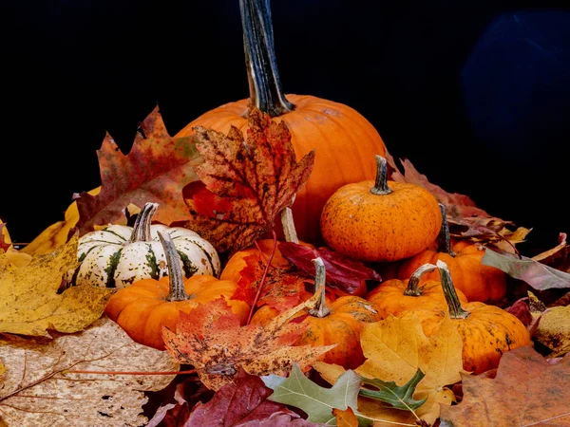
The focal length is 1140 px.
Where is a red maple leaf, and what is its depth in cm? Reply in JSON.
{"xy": [243, 181], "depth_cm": 68.0}
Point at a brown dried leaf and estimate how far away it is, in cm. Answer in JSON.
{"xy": [238, 344], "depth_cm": 55.8}
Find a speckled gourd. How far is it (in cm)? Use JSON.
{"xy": [139, 252], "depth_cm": 68.9}
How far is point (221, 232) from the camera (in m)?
0.707
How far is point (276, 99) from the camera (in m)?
0.815
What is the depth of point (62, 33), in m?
1.020
